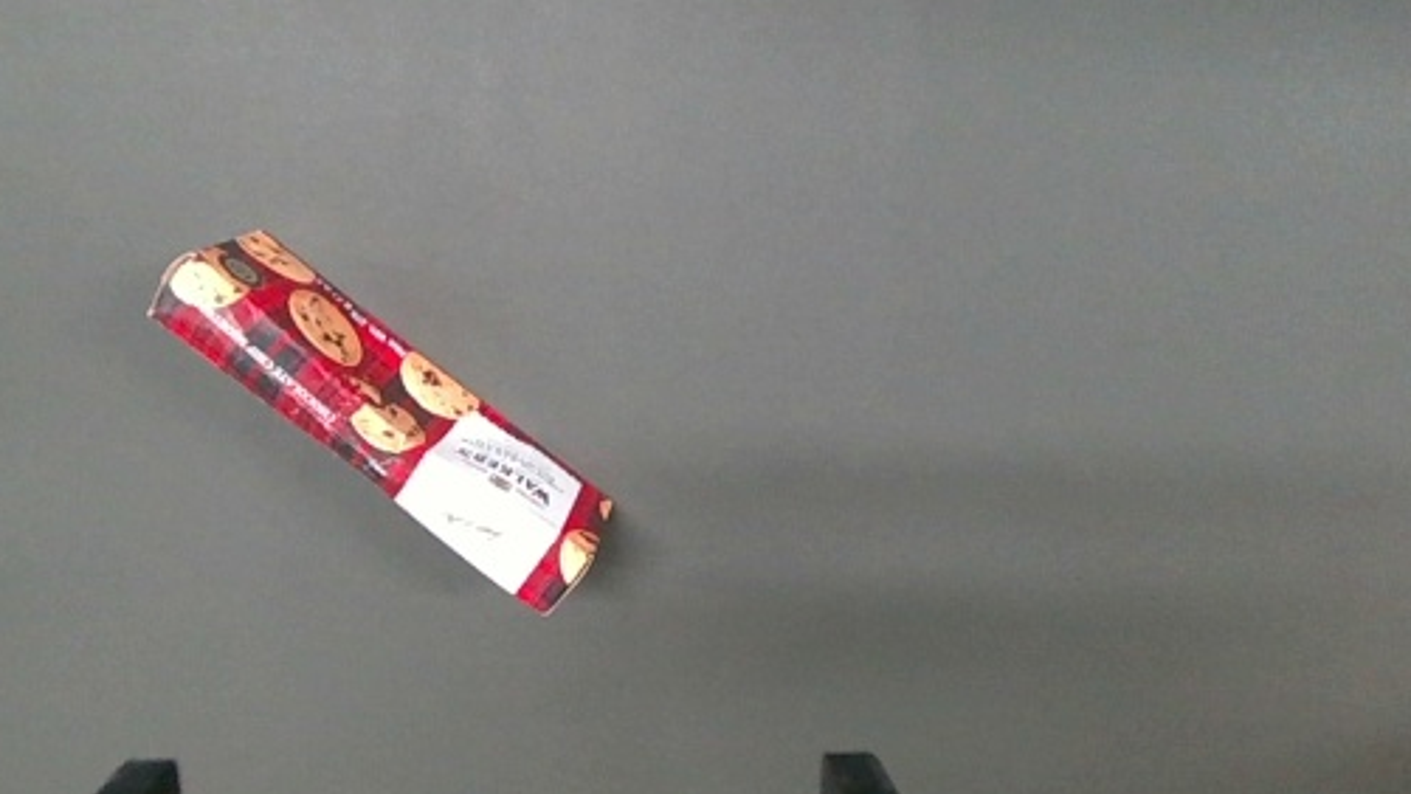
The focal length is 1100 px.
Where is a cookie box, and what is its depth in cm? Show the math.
Pixel: (243, 299)
Opposite edges: (185, 256), (586, 566)
Apparent size = √((586 - 185)² + (566 - 256)²) = 507 px
True size ≈ 24.5 cm
Distance from the camera = focal length · true size / apparent size = 1100 · 24.5 / 507 = 53.2 cm
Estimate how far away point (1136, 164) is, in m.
0.541
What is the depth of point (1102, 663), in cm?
60.1
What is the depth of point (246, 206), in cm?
54.7
